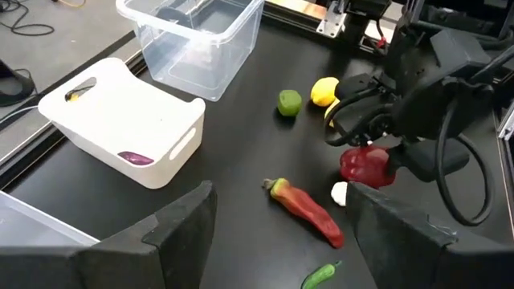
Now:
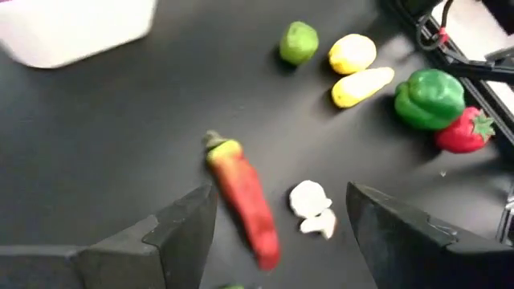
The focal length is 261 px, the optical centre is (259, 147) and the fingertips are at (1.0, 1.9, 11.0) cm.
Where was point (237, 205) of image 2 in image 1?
[301, 215]
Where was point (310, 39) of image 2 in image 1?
[295, 97]
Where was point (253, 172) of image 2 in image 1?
[302, 191]
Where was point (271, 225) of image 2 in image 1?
[328, 217]
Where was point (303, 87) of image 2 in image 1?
[304, 125]
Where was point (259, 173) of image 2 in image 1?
[306, 190]
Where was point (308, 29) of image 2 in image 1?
[291, 92]
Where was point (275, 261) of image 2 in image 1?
[342, 239]
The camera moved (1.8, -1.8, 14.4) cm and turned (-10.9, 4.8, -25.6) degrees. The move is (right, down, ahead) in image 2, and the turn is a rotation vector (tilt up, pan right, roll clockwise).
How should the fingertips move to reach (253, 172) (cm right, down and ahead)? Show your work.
Same point in image 1: (302, 191)
Lens distortion: small
Corrected for the turn = (302, 191) rotated by (10.9, -4.8, 25.6) degrees = (268, 151)
Disparity in y = 151 − 172 = -21 px
Pixels from centre = 151 − 147 = 4 px
Depth = (focal length × move down − pixels from centre × move ahead) / disparity = (261 × (-1.8) − 4 × 14.4) / (-21) = (-469.8 − 57.6) / (-21) = -527.4 / (-21) = 25.1 cm
Right of the camera = (x − centre x) × depth / focal length = (253 − 259) × 25.1 / 261 = -0.6 cm
Down from the camera = (y − centre y) × depth / focal length = (172 − 147) × 25.1 / 261 = 2.4 cm
Offset = (right, down, depth) − fingertips = (-0.6, 2.4, 25.1) − (1.0, 1.9, 11.0) = (-1.6, 0.5, 14.1) cm
Between the fingers? no
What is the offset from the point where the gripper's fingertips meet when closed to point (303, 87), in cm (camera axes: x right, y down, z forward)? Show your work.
Same point in image 1: (304, 125)
Lens distortion: small
Corrected for the turn = (304, 125) rotated by (10.9, -4.8, 25.6) degrees = (299, 93)
Disparity in y = 93 − 87 = 6 px, too small to triangulate
Depth ≈ 33.8 cm
Right of the camera = (x − centre x) × depth / focal length = (303 − 259) × 33.8 / 261 = 5.7 cm
Down from the camera = (y − centre y) × depth / focal length = (87 − 147) × 33.8 / 261 = -7.8 cm
Offset = (right, down, depth) − fingertips = (5.7, -7.8, 33.8) − (1.0, 1.9, 11.0) = (4.7, -9.7, 22.8) cm
Between the fingers? no
